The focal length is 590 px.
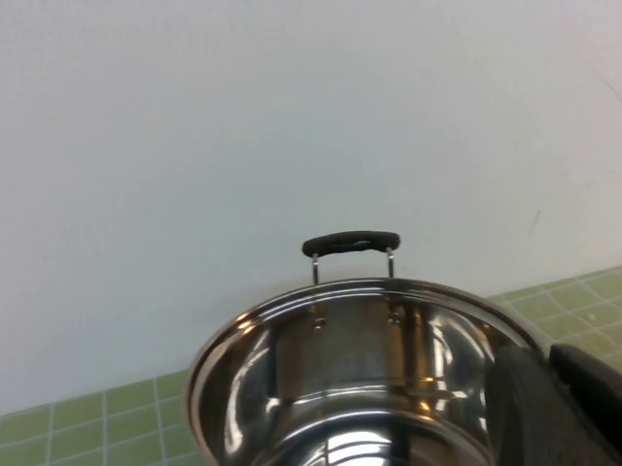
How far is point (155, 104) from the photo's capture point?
0.493 m

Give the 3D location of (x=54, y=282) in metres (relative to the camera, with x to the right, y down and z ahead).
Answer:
(-0.228, 0.038, 0.535)

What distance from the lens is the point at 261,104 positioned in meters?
0.518

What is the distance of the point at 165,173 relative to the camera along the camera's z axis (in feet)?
1.706

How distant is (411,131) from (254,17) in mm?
187

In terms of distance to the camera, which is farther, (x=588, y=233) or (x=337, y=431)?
(x=588, y=233)

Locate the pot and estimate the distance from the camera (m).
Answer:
(360, 360), 0.493 m

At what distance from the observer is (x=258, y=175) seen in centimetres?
54.6

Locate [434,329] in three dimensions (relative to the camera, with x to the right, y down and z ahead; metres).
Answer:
(0.100, 0.070, 0.462)

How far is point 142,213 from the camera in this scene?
1.739 feet

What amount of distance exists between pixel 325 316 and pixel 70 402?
300mm

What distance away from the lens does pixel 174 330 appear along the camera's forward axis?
596 mm

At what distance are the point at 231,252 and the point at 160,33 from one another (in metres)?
0.210

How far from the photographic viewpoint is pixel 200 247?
56.3 cm

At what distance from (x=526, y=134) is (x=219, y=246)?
13.26 inches

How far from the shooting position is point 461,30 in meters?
0.542

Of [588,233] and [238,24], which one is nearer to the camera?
[238,24]
